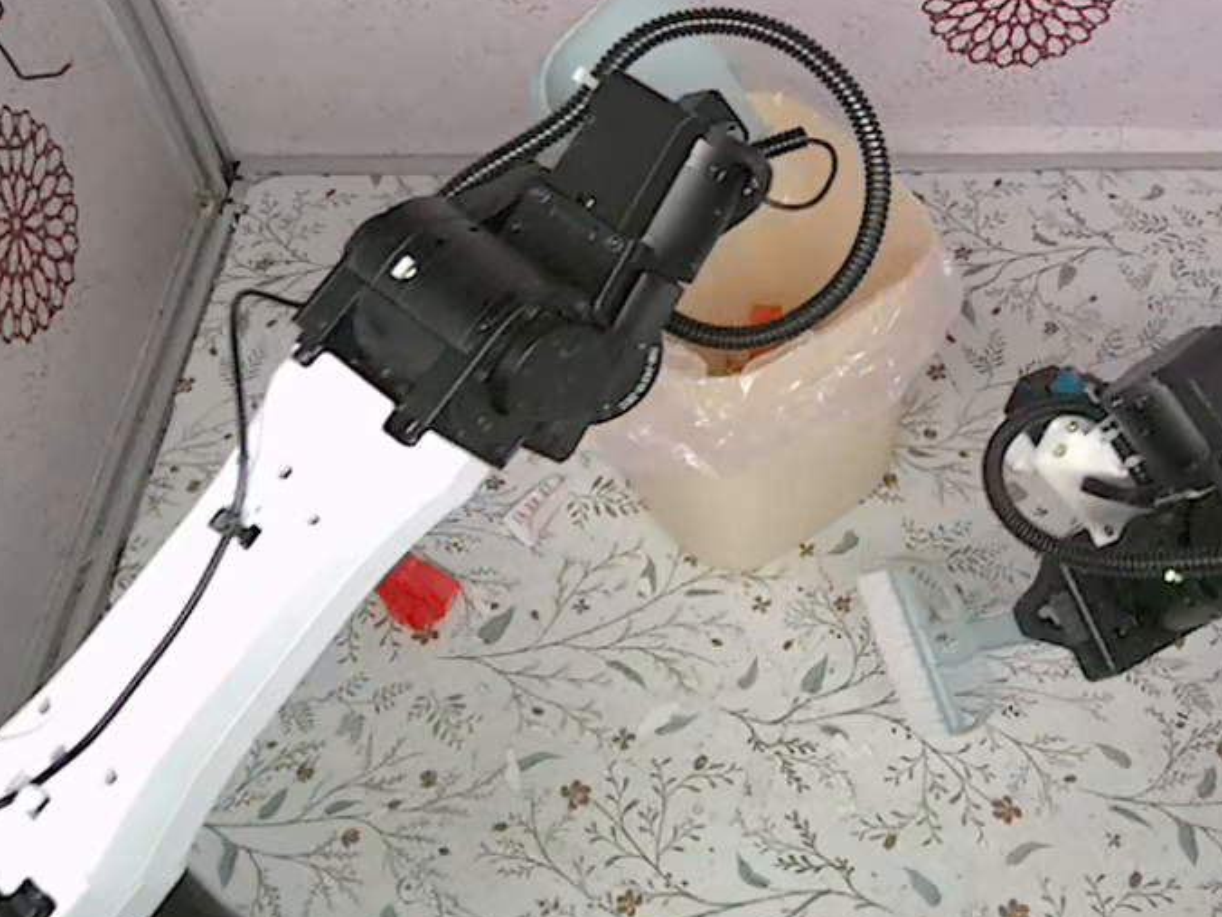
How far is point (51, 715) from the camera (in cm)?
40.8
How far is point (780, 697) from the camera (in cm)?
92.2
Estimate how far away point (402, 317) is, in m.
0.432
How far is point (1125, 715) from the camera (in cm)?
91.4
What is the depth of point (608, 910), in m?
0.830
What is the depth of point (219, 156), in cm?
124.2
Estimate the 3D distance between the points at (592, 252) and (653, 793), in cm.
52.9
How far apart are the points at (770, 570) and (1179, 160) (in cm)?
56.8
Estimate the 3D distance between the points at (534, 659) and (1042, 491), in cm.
39.5
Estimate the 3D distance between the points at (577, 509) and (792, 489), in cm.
26.3
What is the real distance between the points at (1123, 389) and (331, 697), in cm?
61.4
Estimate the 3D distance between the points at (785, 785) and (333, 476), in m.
0.554
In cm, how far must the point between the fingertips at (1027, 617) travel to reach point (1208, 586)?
15.8
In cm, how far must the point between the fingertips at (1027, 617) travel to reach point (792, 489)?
15.8
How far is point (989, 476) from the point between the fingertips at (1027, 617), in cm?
16.8
